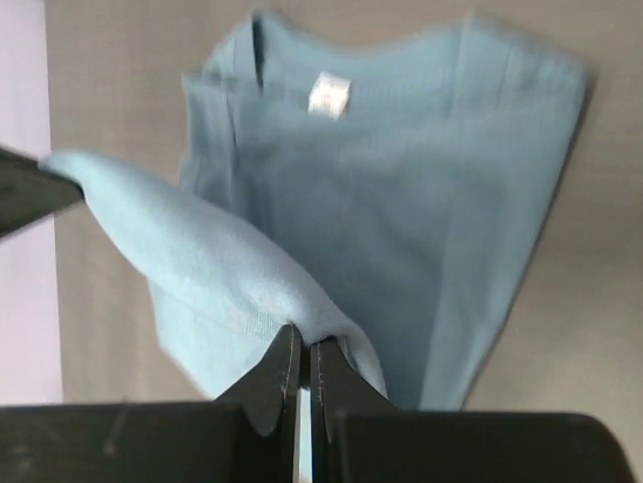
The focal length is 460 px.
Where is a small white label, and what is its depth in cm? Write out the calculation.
Pixel: (329, 96)
Endpoints: (325, 113), (334, 77)
Apparent span = √((334 − 325)² + (113 − 77)²) = 37 px
Actual span ≈ 2.0 cm
Distance from the camera = focal length × actual span / apparent span = 460 × 2.0 / 37 = 24.9 cm
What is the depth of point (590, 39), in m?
0.172
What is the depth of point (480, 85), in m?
0.201
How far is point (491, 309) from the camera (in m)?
0.211
